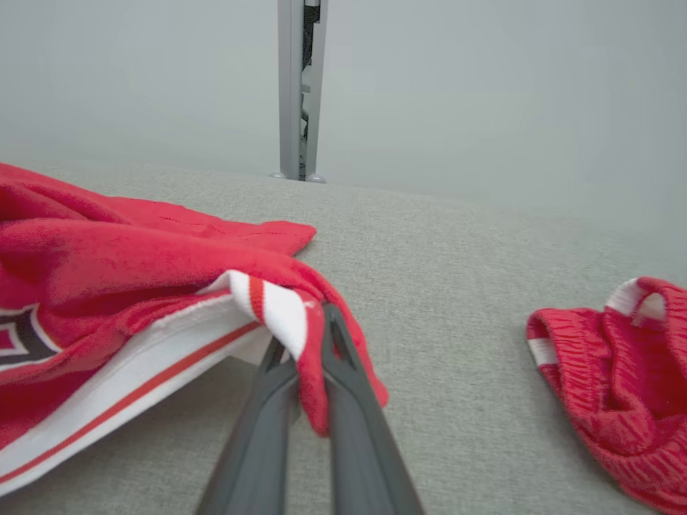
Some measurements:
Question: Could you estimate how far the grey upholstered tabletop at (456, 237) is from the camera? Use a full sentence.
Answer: Measured from the camera, the grey upholstered tabletop at (456, 237) is 30.1 cm away.

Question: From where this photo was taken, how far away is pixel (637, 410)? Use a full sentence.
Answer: In camera coordinates, pixel (637, 410) has a depth of 14.4 cm.

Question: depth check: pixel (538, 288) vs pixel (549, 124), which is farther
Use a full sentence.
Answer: Out of pixel (538, 288) and pixel (549, 124), the one further from the camera is pixel (549, 124).

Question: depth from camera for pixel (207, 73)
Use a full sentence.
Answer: In this image, the depth of pixel (207, 73) is roughly 54.5 cm.

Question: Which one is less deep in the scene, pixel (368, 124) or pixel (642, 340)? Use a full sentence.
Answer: Between pixel (368, 124) and pixel (642, 340), the one that comes first in depth is pixel (642, 340).

